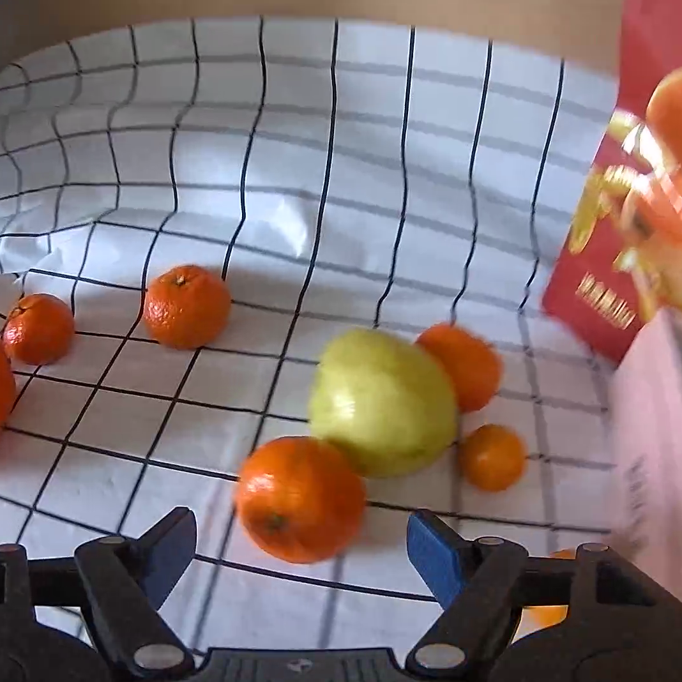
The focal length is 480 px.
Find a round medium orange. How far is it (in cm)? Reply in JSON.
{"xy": [301, 498], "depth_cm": 15.6}
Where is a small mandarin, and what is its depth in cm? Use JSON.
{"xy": [39, 329], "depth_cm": 23.8}
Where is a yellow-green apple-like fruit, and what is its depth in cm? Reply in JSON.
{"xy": [384, 409], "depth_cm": 17.2}
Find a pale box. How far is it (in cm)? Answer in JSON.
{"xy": [659, 460], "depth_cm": 16.0}
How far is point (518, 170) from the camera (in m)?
0.264
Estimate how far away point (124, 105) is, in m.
0.261
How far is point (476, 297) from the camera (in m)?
0.281
